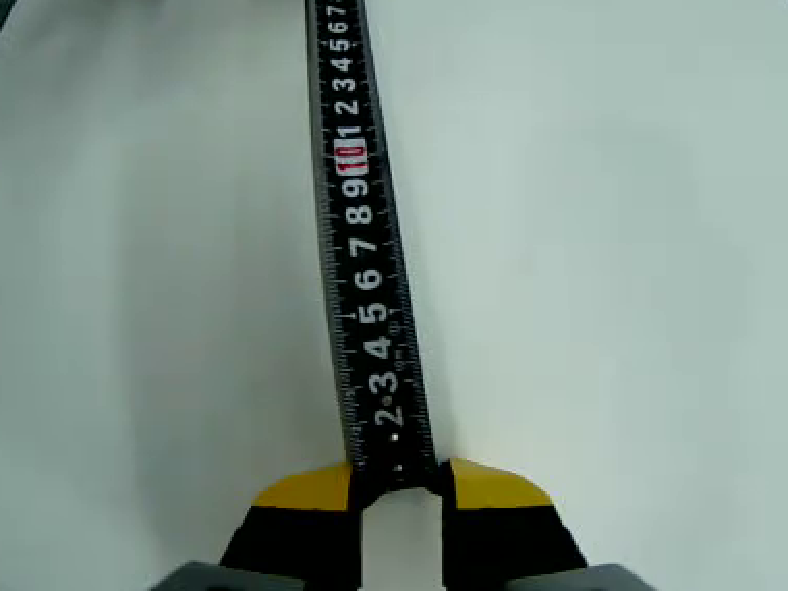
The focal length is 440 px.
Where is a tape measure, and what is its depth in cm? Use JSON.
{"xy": [370, 316], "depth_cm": 11.8}
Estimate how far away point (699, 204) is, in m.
0.142
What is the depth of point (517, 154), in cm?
14.8
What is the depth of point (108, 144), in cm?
15.6
